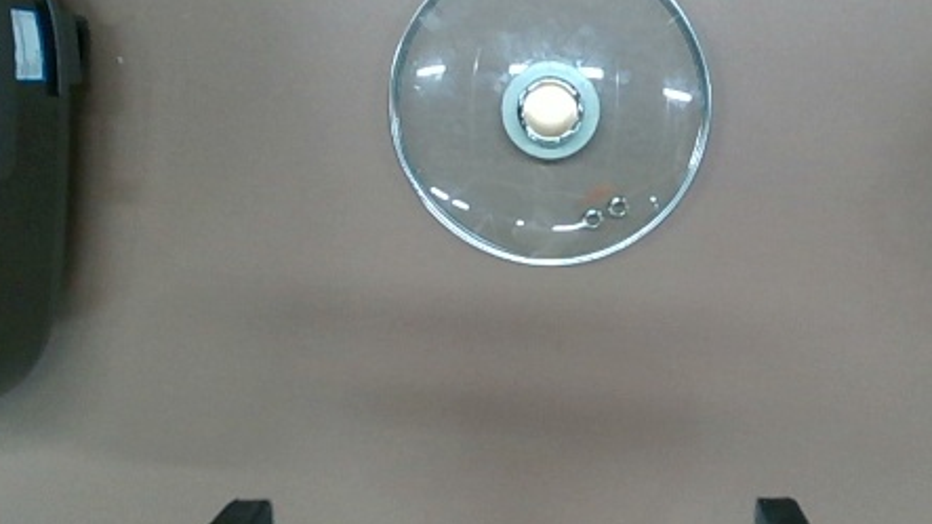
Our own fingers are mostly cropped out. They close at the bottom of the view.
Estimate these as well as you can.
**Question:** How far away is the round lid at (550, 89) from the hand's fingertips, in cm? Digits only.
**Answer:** 44.9

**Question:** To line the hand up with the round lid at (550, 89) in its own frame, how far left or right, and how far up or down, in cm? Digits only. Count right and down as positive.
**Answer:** -0.3, -11.1

